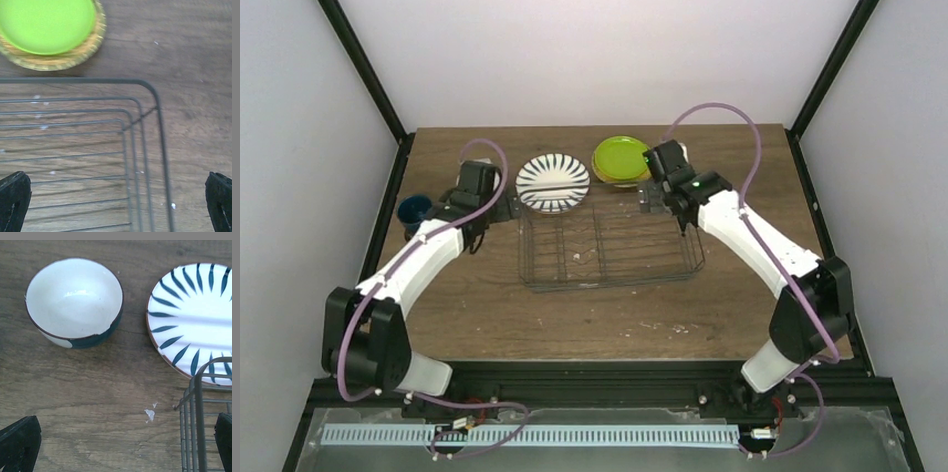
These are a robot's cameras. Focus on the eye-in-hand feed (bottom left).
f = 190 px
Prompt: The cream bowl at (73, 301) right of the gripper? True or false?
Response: False.

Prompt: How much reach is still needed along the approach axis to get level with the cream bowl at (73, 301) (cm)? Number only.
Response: 21

